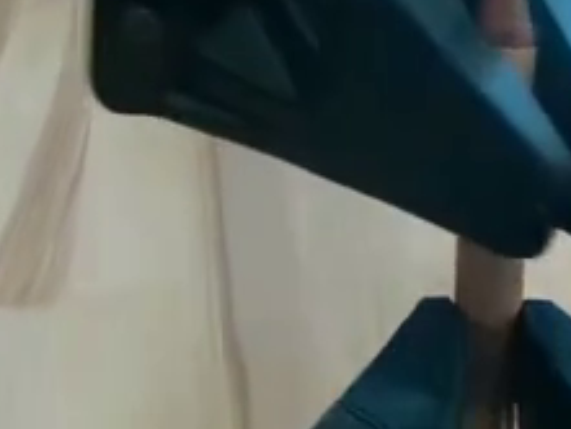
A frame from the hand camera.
### Camera-to-point at (326, 215) range? I need it in meters.
0.368

### In this picture, how far from the camera is the point at (220, 55)? I need it in meters.
0.125

### What is the direct line distance between the point at (112, 303) and the point at (21, 231)? I need it in meters.
0.053

### the depth at the point at (218, 251)? I need it in meters.
0.345

